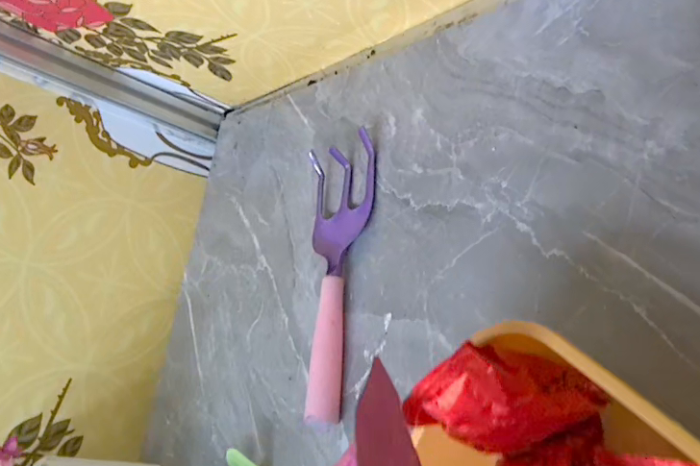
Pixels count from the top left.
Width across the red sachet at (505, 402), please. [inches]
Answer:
approx. 1.8 inches
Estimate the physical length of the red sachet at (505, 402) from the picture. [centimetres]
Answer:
approx. 8.3 centimetres
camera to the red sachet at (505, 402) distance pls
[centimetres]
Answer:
approx. 27.9 centimetres
